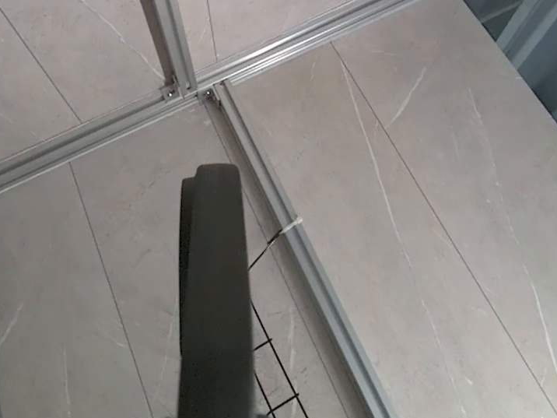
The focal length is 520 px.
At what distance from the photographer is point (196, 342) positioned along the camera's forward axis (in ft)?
0.267

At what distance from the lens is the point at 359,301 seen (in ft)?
2.613

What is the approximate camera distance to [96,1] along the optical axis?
62.9 centimetres

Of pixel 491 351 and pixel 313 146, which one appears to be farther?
pixel 313 146

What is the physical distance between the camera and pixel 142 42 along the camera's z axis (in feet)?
2.423

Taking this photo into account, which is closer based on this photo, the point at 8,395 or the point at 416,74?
the point at 8,395

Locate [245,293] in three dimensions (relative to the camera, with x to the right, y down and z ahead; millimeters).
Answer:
(-6, 12, 86)

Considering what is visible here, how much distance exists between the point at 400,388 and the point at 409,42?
20.93 inches

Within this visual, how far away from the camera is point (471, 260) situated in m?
0.815

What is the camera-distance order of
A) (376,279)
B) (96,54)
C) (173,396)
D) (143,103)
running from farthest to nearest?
(143,103)
(376,279)
(173,396)
(96,54)

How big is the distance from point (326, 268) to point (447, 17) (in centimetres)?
48.0

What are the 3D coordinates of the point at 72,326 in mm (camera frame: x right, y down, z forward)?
(-318, 167, 784)

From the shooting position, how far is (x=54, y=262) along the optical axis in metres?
0.812

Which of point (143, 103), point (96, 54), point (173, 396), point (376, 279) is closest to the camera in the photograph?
point (96, 54)

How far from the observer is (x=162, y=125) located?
2.888 ft

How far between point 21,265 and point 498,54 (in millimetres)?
858

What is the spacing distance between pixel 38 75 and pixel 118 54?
4.63 inches

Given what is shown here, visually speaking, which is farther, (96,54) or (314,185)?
(314,185)

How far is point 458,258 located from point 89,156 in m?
0.606

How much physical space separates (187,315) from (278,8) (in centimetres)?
80.9

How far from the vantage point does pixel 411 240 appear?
0.825 meters

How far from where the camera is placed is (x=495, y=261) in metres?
0.815

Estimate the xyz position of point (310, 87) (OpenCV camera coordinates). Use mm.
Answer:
(50, -199, 903)
